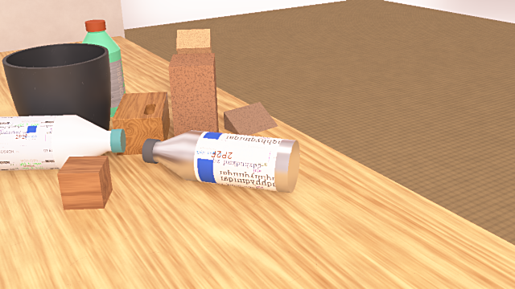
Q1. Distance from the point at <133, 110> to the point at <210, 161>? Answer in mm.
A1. 184 mm

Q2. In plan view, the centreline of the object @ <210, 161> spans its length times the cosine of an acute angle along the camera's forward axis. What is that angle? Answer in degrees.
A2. 73°

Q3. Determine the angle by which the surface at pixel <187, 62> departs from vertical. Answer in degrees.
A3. 89°

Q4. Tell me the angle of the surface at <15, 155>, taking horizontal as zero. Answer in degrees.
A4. 87°

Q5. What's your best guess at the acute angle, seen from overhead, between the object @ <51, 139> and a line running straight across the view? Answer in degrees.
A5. 1°

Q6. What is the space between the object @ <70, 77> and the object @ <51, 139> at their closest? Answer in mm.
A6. 10 mm

